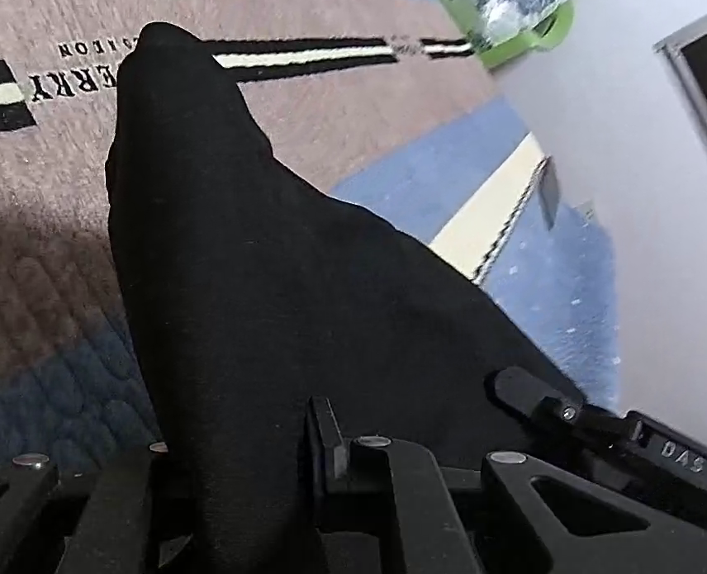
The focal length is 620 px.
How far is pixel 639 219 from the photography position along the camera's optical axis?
1877 millimetres

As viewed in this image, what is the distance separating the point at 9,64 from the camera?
240mm

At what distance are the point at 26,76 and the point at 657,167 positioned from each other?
1946 millimetres

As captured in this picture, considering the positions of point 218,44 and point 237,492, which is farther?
point 218,44

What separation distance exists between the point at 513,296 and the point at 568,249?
38.4cm

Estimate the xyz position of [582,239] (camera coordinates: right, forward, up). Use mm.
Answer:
(414, 1052, 81)

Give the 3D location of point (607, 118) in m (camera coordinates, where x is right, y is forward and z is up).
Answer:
(0.819, 1.787, 0.520)

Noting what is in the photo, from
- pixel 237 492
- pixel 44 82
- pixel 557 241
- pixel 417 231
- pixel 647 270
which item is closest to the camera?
pixel 237 492

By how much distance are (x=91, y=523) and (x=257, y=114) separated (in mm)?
366

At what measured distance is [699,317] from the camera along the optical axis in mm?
1922

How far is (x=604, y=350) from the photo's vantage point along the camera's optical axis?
71.8 centimetres

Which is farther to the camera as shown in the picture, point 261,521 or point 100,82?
point 100,82

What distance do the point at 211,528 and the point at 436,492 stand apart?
0.037 m

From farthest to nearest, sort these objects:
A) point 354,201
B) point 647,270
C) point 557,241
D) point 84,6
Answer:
point 647,270
point 557,241
point 354,201
point 84,6

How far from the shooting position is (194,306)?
11.0 centimetres

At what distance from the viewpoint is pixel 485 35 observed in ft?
5.118

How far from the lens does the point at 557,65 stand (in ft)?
5.791

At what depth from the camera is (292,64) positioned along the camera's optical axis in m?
0.487

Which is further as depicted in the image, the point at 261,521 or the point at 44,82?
the point at 44,82

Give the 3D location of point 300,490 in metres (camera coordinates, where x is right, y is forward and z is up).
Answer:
(-0.009, 0.106, -0.036)

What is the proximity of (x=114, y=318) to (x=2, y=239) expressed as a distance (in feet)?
0.187

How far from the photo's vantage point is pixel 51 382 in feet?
0.665

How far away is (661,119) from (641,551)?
1997mm
